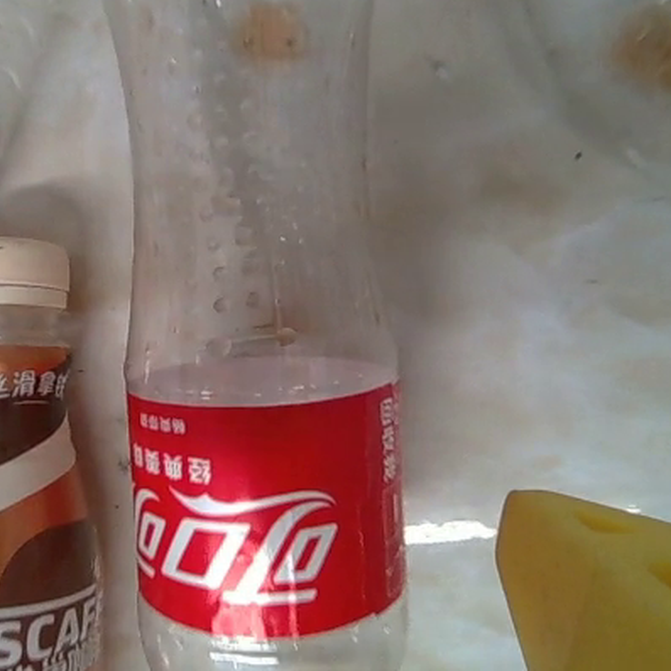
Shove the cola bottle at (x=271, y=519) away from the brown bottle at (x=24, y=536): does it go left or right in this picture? right
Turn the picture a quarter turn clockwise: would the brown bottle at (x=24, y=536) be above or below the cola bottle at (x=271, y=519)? above
